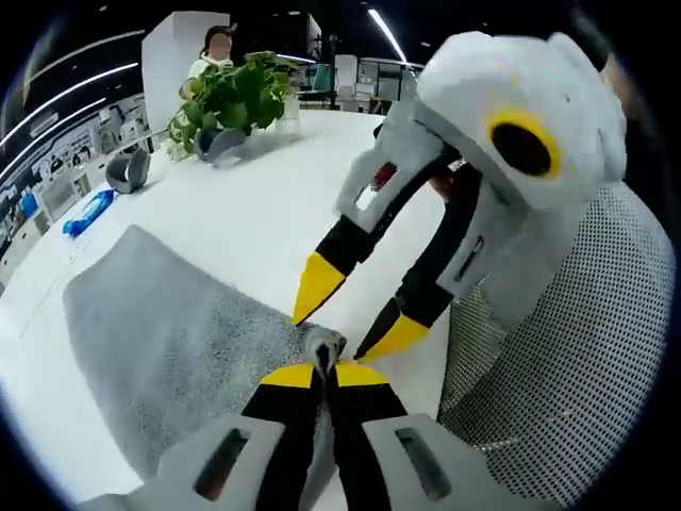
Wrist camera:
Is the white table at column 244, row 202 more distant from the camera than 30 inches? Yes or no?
No
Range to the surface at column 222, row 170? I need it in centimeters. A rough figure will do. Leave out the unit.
43
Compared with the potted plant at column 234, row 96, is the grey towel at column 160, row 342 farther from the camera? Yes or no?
No
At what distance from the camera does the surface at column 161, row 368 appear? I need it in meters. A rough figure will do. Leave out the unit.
0.13
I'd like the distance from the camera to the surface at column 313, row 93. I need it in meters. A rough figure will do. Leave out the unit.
1.51
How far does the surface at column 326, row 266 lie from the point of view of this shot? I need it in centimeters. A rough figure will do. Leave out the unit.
12
